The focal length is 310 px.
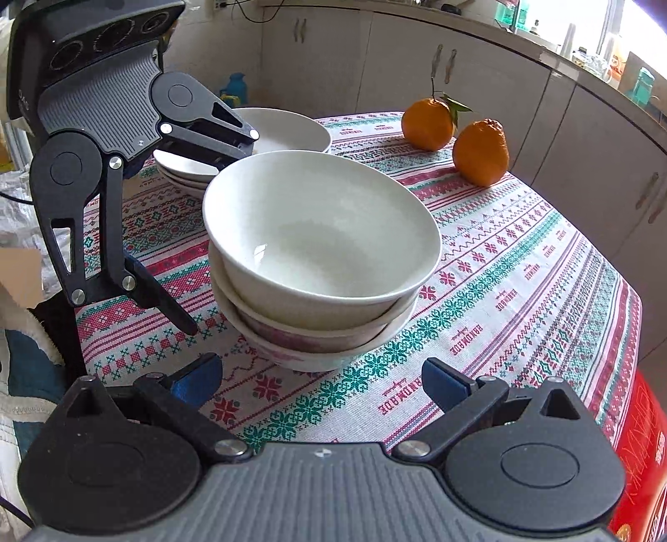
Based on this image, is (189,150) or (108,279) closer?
(108,279)

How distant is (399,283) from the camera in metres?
0.140

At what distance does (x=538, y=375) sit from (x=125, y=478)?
25.8 cm

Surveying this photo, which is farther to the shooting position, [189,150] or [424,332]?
[424,332]

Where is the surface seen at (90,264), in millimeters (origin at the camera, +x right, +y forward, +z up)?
(-195, 208, 18)

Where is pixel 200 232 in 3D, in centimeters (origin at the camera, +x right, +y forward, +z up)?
(-10.4, 24.8, 4.6)

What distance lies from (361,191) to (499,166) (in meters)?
0.282

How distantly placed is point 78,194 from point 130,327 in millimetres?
103

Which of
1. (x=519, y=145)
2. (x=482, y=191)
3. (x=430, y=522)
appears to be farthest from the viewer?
(x=519, y=145)

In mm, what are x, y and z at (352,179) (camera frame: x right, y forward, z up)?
(17, 167, 60)

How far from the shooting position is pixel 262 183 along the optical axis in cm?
15.1

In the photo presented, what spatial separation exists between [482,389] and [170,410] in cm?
9.2

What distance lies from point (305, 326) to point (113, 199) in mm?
113

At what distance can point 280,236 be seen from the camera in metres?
0.156

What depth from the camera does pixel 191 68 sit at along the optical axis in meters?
1.300

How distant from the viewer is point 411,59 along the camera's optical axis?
2.978 ft

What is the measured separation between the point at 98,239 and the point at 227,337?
0.542 feet

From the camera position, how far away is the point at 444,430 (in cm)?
6.3

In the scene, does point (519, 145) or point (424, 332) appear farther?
point (519, 145)

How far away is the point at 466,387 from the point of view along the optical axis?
0.096 metres

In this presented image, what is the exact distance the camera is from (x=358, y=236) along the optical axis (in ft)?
0.537

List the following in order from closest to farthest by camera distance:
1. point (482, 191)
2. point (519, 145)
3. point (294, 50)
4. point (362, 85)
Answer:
point (482, 191) < point (519, 145) < point (362, 85) < point (294, 50)

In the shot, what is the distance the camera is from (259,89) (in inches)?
65.75
